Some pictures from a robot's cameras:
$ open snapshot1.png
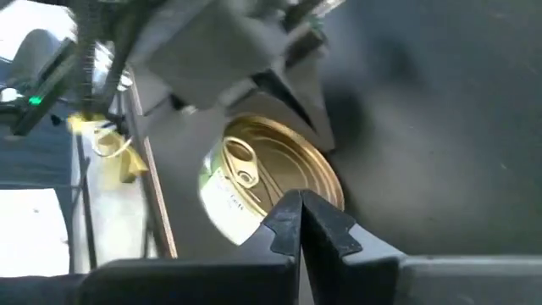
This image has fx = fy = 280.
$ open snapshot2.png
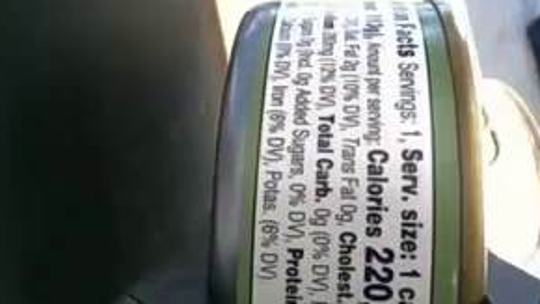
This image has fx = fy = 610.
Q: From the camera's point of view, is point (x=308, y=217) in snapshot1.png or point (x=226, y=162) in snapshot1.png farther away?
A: Of point (x=226, y=162) in snapshot1.png and point (x=308, y=217) in snapshot1.png, the more remote from the camera is point (x=226, y=162) in snapshot1.png.
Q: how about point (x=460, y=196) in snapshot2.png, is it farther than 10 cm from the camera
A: No.
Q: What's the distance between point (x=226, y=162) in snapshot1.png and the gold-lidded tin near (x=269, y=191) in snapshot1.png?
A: The distance from point (x=226, y=162) in snapshot1.png to the gold-lidded tin near (x=269, y=191) in snapshot1.png is 3.3 cm.
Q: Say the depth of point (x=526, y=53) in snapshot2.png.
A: By my estimate, point (x=526, y=53) in snapshot2.png is 268.3 cm from the camera.
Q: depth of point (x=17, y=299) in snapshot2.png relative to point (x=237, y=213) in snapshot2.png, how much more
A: Taking point (x=237, y=213) in snapshot2.png as the reference, point (x=17, y=299) in snapshot2.png is farther away by 23.8 cm.
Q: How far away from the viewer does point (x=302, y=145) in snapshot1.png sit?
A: Point (x=302, y=145) in snapshot1.png has a depth from the camera of 19.2 cm.
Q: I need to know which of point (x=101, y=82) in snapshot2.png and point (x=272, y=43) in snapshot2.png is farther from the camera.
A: Of point (x=101, y=82) in snapshot2.png and point (x=272, y=43) in snapshot2.png, the one farther from the camera is point (x=101, y=82) in snapshot2.png.
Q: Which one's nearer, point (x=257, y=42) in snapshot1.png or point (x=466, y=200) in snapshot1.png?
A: In the comparison between point (x=257, y=42) in snapshot1.png and point (x=466, y=200) in snapshot1.png, the closer to the camera is point (x=257, y=42) in snapshot1.png.
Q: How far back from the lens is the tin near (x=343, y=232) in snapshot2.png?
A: The distance between the lens and the tin near (x=343, y=232) in snapshot2.png is 7.4 cm.
